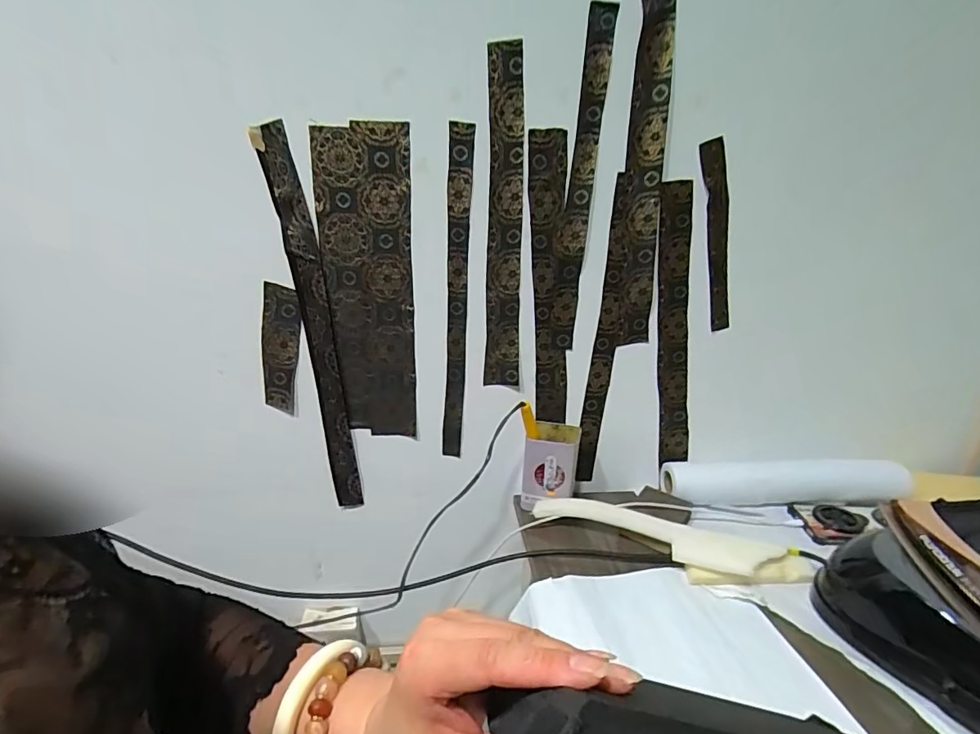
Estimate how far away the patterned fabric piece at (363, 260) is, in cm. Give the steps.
Edge pixels: (365, 121), (373, 436)
Physical size ≈ 41.1 cm
Apparent size = √((373 − 365)² + (436 − 121)²) = 315 px
Focal length ≈ 490 px
Depth = focal length × physical size / apparent size = 490 × 41.1 / 315 = 63.9 cm
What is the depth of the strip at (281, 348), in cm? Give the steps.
Edge pixels: (284, 285), (277, 409)
Physical size ≈ 16.5 cm
Apparent size = √((284 − 277)² + (409 − 285)²) = 124 px
Depth = focal length × physical size / apparent size = 490 × 16.5 / 124 = 65.2 cm
